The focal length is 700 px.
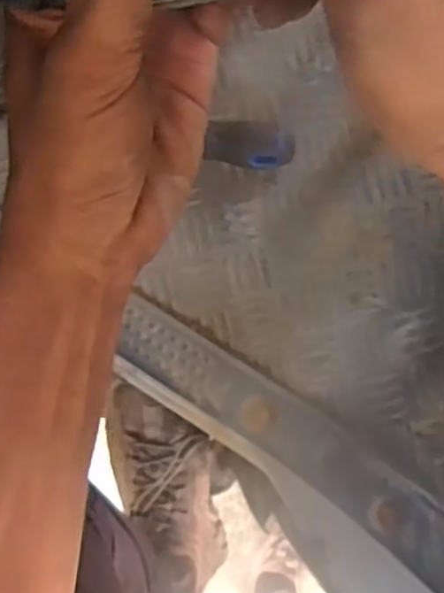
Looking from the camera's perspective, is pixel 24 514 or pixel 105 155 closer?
pixel 105 155

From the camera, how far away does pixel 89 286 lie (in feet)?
0.813

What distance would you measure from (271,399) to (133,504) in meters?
0.286

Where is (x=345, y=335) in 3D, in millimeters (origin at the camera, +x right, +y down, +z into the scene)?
(83, 25, 472)

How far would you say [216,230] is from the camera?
0.483 m

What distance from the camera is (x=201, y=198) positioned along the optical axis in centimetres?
48.4

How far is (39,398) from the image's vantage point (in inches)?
9.74

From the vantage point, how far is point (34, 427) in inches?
9.78

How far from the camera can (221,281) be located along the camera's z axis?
0.487 m

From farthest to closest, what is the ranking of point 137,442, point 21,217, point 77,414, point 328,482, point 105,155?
1. point 137,442
2. point 328,482
3. point 77,414
4. point 21,217
5. point 105,155

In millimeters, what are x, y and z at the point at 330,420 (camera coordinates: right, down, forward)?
(71, 81, 467)

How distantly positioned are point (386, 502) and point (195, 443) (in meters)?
0.311

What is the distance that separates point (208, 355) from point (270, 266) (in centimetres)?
7.4

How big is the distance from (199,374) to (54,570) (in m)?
0.227

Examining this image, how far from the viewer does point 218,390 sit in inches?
19.08

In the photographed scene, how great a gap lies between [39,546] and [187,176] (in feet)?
0.466

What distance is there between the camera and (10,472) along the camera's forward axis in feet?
0.810

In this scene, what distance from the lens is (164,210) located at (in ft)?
0.831

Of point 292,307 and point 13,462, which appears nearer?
point 13,462

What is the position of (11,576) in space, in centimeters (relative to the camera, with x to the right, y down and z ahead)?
(-7.2, 9.5, 25.0)

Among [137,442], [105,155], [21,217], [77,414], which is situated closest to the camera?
[105,155]

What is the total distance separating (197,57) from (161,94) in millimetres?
20

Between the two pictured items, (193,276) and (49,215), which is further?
(193,276)
